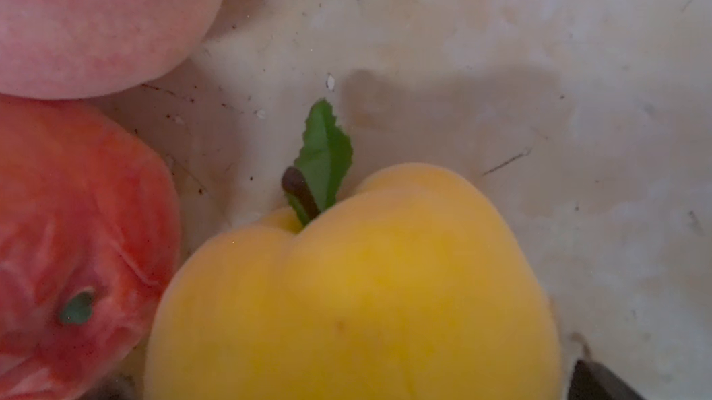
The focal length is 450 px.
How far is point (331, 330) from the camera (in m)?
0.07
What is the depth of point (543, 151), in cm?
13.5
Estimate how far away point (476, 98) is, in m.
0.14
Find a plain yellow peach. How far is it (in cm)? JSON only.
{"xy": [349, 362], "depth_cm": 7.2}
